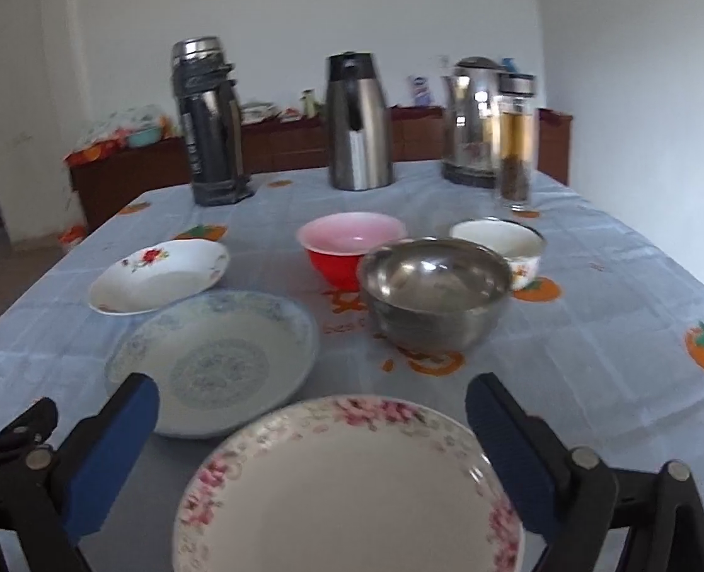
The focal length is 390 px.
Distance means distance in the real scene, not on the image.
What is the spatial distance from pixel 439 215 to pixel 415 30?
7.773 ft

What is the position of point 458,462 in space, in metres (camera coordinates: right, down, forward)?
(0.064, 0.102, 0.202)

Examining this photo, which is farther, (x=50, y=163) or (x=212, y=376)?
(x=50, y=163)

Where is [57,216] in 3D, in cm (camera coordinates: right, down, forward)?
(-275.4, -63.4, 282.5)

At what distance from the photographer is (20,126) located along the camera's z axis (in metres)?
2.364

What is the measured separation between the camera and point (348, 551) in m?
0.169

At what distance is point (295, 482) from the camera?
20.7 centimetres

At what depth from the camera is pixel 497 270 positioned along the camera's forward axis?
312mm

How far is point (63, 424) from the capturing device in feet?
0.793

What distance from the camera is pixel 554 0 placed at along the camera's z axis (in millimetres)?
1852

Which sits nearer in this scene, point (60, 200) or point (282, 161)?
point (282, 161)

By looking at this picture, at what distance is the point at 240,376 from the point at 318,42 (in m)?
2.641

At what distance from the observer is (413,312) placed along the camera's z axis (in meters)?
0.262

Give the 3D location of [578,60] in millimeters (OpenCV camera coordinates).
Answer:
(1524, -1415, 1870)

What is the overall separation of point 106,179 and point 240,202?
2.303 metres

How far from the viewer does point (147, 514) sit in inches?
7.32

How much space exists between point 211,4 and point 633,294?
2951 mm

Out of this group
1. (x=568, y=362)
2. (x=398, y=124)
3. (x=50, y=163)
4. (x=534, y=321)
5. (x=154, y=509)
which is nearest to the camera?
(x=154, y=509)

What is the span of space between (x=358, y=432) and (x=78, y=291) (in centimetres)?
44.7

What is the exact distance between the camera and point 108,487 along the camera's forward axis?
0.071m

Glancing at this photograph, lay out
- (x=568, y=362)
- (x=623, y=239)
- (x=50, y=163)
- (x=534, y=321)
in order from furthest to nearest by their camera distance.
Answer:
(x=50, y=163)
(x=623, y=239)
(x=534, y=321)
(x=568, y=362)

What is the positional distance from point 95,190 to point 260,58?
1.557 meters

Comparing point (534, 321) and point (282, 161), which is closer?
point (534, 321)
